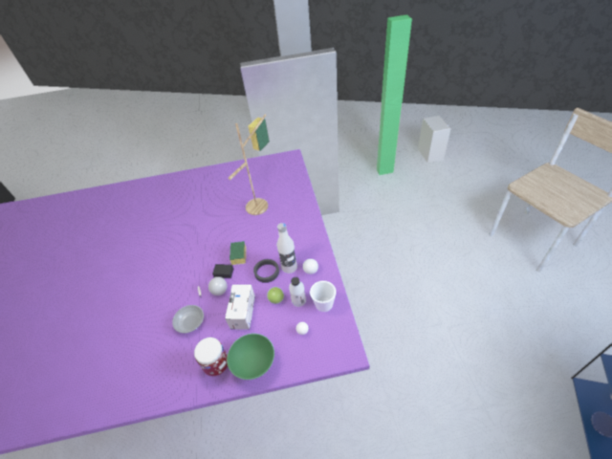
(1) dist the bottle near (296, 292) to the bowl near (187, 318)?
Solution: 0.41 m
(2) dist the box near (223, 271) to pixel (212, 365)?
Solution: 0.39 m
(3) dist pixel (564, 291) to pixel (204, 281)?
Solution: 2.21 m
(4) dist pixel (290, 1) to pixel (445, 355)?
Solution: 2.49 m
(5) dist pixel (200, 357) to pixel (197, 322)?
Solution: 0.21 m
(6) I'd like the distance from the camera to the bowl near (187, 318).
Solution: 1.31 m
(7) I'm trying to figure out if the box near (223, 271) or pixel (200, 357) is closer to the camera. Which?
Solution: Pixel (200, 357)
(8) Distance of the bottle near (296, 292) from the lens?
Solution: 1.25 m
